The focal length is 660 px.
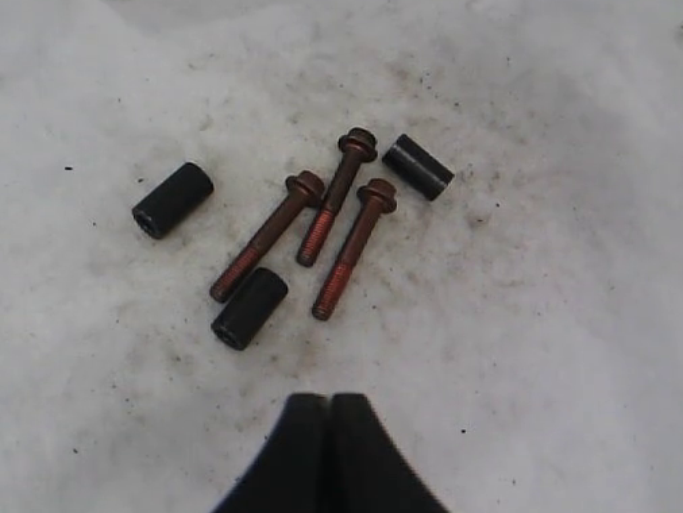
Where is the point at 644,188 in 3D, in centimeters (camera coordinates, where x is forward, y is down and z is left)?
(38.9, -3.9, -17.2)

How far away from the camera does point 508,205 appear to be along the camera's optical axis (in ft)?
1.171

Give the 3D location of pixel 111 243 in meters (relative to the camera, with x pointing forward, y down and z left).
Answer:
(0.285, -0.006, 0.100)

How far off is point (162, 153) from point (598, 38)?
0.278 m

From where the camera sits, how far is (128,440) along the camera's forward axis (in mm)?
263

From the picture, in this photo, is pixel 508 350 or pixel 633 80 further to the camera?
pixel 633 80

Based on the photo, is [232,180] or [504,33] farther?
[504,33]

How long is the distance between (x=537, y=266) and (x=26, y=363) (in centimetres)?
24.6

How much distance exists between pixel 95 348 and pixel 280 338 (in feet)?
0.255

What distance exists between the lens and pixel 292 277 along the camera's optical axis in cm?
30.6

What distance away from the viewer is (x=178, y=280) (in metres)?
0.289

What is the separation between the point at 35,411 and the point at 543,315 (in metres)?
0.238

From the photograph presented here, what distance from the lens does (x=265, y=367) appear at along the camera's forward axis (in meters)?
0.289

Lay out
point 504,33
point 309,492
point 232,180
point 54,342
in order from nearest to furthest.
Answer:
point 309,492, point 54,342, point 232,180, point 504,33

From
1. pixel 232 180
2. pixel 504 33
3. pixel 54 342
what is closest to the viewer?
pixel 54 342

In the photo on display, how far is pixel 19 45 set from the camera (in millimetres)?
300

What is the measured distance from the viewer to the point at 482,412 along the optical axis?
12.37 inches

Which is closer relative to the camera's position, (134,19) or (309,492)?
(309,492)

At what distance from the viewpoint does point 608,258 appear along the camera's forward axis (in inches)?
14.38

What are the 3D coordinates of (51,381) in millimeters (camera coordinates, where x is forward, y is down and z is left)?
(261, 49, 114)

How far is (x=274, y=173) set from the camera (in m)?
0.320

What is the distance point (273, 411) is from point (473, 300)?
0.375ft

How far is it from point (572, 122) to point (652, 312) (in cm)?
11.4
